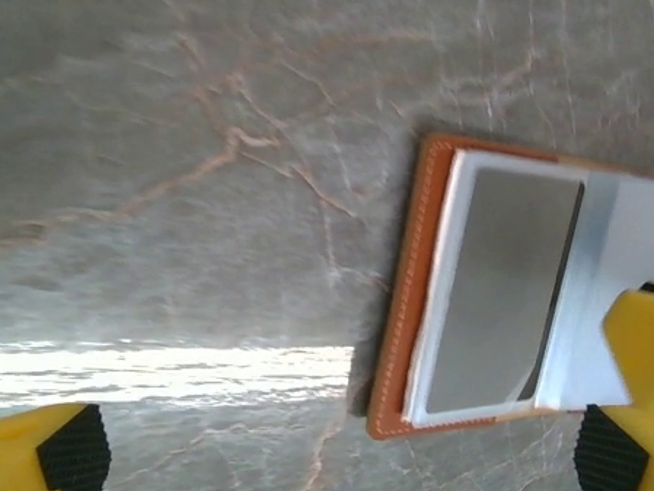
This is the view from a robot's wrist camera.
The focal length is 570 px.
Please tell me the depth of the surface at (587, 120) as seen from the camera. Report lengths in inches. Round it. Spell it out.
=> eight inches
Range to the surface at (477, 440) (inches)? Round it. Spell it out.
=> nine inches
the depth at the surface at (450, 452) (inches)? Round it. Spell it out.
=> nine inches
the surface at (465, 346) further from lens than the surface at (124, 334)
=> yep
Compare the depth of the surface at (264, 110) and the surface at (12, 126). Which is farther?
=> the surface at (264, 110)
